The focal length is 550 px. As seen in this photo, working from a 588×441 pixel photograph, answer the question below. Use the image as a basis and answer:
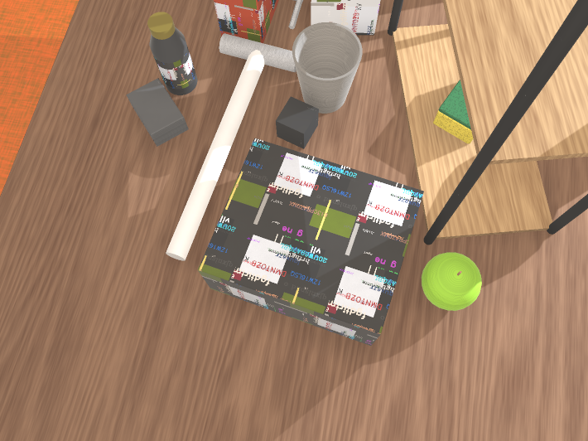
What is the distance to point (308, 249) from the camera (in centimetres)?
58.7

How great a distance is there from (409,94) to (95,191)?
1.429 ft

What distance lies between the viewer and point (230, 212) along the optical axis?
1.979 feet

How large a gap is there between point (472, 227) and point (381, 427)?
0.26m

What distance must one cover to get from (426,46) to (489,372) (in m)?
0.44

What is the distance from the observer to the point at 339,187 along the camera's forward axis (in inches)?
24.07

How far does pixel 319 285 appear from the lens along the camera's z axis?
0.57 metres

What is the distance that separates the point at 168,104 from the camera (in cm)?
71.6

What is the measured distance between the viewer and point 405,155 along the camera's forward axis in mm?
721

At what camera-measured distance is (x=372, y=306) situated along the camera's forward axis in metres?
0.56

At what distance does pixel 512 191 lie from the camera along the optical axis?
69.2cm

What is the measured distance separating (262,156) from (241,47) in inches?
8.34

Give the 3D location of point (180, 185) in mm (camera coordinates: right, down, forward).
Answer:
(-147, -46, 712)

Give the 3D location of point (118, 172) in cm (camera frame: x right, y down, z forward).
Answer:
(-23.1, -6.4, 72.0)

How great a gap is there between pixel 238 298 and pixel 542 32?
429 mm

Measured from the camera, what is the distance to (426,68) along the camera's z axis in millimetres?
758

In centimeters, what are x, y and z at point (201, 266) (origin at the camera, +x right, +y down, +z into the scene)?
(-9.8, 4.9, 58.3)

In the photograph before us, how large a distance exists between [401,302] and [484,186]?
18.5cm
